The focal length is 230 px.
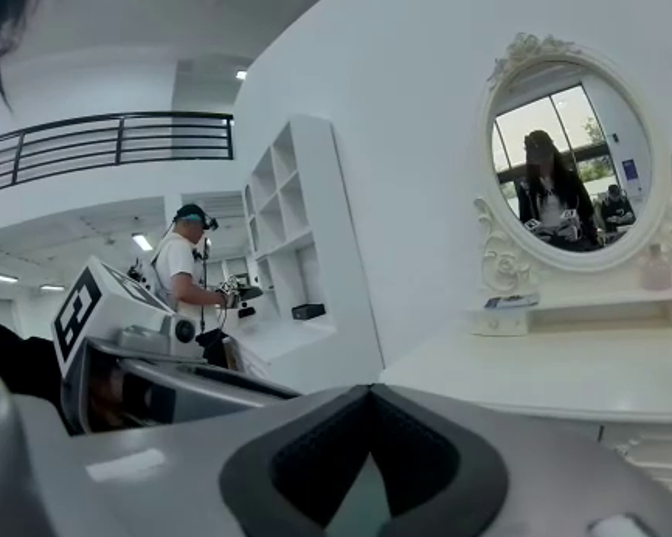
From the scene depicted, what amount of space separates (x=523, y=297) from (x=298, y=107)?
181.6 cm

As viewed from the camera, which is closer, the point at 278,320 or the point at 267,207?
the point at 267,207

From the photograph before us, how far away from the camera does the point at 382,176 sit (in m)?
1.018

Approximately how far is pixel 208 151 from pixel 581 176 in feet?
13.195

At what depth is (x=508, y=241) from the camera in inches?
22.90

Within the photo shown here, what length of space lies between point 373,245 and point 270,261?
82.4 cm

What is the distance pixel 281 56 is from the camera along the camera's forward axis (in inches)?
66.23

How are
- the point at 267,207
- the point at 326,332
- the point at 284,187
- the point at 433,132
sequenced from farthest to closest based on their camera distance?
the point at 267,207, the point at 284,187, the point at 326,332, the point at 433,132

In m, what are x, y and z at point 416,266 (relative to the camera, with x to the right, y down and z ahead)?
(0.339, -0.010, 0.947)

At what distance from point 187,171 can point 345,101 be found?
2.584m

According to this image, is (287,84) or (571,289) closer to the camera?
(571,289)

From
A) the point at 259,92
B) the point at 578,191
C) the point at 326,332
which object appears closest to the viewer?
the point at 578,191

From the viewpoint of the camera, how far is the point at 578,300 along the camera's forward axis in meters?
0.382

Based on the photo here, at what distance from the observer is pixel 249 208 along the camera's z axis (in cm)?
185.1

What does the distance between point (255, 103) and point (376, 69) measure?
77.64 inches

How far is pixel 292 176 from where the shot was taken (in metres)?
1.179

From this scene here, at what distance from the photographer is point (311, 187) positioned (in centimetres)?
113.7

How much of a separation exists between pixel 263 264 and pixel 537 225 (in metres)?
1.739

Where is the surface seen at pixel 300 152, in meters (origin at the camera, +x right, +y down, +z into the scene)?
(-0.192, -0.585, 1.128)

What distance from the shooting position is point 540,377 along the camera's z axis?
318 mm

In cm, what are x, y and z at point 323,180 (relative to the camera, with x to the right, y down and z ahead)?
(-7.1, -45.5, 118.0)

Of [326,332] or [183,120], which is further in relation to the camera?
[183,120]

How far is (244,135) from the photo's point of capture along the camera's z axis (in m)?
2.714
